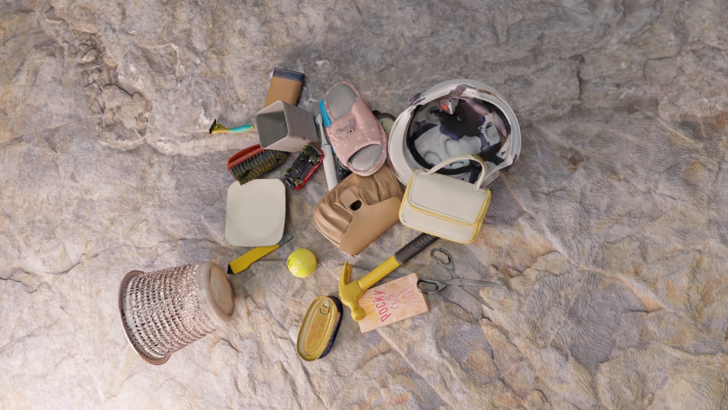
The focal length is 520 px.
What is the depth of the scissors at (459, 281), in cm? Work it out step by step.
Opposite edges: (430, 255), (502, 286)
Actual size parallel to the image plane: about 16.1 cm
Apparent size = sqrt((502 - 430)^2 + (286 - 255)^2) = 78 px
Distance from the camera = focal length * actual size / apparent size = 520 * 16.1 / 78 = 107.3 cm
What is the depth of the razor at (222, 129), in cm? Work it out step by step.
Opposite edges: (210, 126), (254, 126)
Actual size parallel to the image plane: about 11.0 cm
Apparent size = 254 - 210 = 44 px
Distance from the camera = focal length * actual size / apparent size = 520 * 11.0 / 44 = 130.0 cm
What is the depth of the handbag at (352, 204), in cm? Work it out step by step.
Opposite edges: (324, 236), (396, 178)
Actual size parallel to the image plane: about 20.0 cm
Apparent size = sqrt((396 - 324)^2 + (236 - 178)^2) = 92 px
Distance from the camera = focal length * actual size / apparent size = 520 * 20.0 / 92 = 113.0 cm
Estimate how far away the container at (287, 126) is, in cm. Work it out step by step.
Opposite edges: (255, 126), (315, 126)
Actual size parallel to the image plane: about 13.8 cm
Apparent size = 315 - 255 = 60 px
Distance from the camera = focal length * actual size / apparent size = 520 * 13.8 / 60 = 119.6 cm
